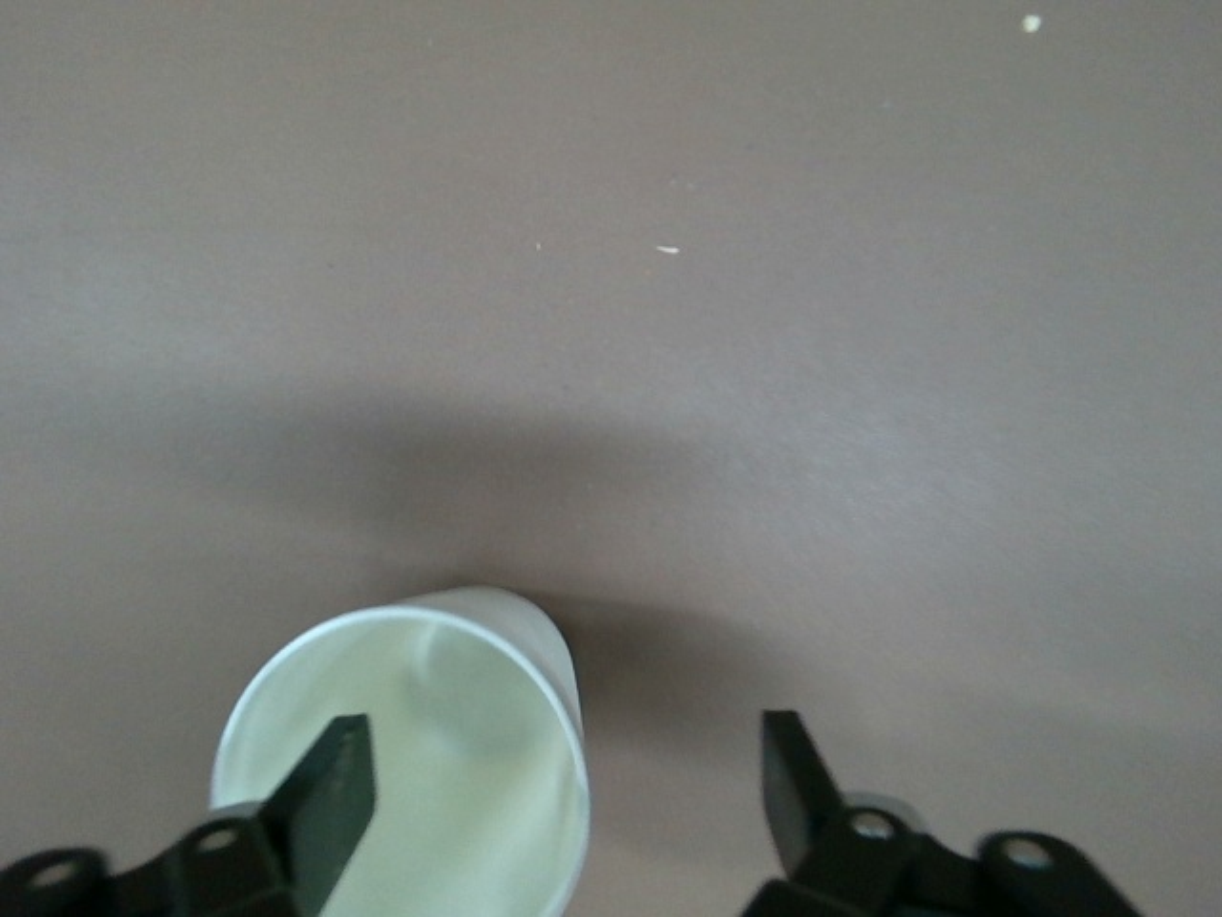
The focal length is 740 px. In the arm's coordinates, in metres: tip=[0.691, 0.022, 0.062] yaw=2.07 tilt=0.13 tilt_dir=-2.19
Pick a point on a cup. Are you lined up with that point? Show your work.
Cup: pixel (461, 677)
Going straight down, the gripper lands at: (567, 730)
Gap right in the image ≈ -0.040 m
Gap up in the image ≈ -0.005 m, after correcting for the viewing angle (in raw pixels, the point is above the landing spot)
Image right, in the arm's axes = (cos(yaw), sin(yaw)) = (cos(2.07), sin(2.07)) = (-0.479, 0.878)
Image up, in the arm's axes = (-sin(yaw), cos(yaw)) = (-0.878, -0.479)
Move = gap right × image right + gap up × image up = -0.040 × (-0.479, 0.878) + (-0.005) × (-0.878, -0.479) = (0.024, -0.033) m
Target = tip + move = (0.691, 0.022) + (0.024, -0.033) = (0.715, -0.011) m
Length of the move = √(0.024² + (-0.033)²) = 0.041 m
Lined up (within 0.02 m)? 0.041 ≥ 0.02, so no
